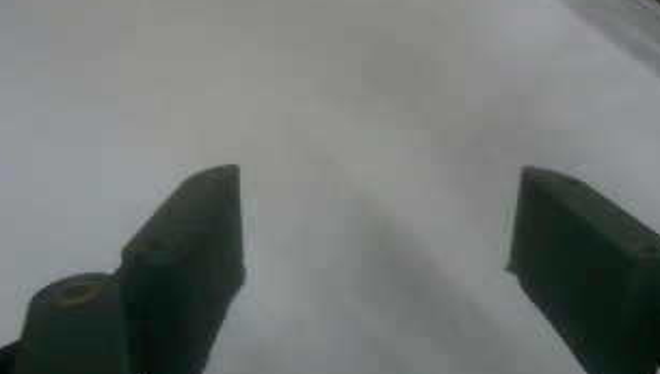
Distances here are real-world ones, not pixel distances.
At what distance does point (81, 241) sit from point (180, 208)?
0.09 metres

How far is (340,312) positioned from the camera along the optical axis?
0.471ft

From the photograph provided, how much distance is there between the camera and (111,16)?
0.17m

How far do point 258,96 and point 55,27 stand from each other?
0.08 m

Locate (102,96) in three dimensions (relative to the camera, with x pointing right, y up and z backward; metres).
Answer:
(-0.078, 0.031, -0.161)

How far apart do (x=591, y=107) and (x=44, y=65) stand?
0.631ft

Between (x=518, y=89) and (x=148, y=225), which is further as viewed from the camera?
(x=518, y=89)

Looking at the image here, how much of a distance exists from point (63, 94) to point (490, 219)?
0.15 meters

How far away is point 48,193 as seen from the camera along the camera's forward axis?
15.2 centimetres

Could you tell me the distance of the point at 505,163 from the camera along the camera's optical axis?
15.6cm

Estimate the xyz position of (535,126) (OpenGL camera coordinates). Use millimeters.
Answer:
(70, 21, -159)

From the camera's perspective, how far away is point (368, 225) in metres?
0.15

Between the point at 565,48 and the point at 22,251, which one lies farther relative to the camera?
the point at 565,48

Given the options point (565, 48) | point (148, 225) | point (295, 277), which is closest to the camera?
point (148, 225)

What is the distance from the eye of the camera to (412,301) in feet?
0.47

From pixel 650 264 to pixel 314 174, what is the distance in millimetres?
104

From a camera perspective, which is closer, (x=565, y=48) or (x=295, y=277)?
(x=295, y=277)

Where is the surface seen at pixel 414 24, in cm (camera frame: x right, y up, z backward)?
(3.1, 6.0, -16.9)

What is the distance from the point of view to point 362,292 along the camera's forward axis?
0.14 m

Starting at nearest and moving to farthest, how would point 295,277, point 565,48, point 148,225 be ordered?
point 148,225, point 295,277, point 565,48

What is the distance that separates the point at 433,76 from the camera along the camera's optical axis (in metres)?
0.16

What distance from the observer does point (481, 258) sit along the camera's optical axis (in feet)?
0.48

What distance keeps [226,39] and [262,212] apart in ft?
0.21
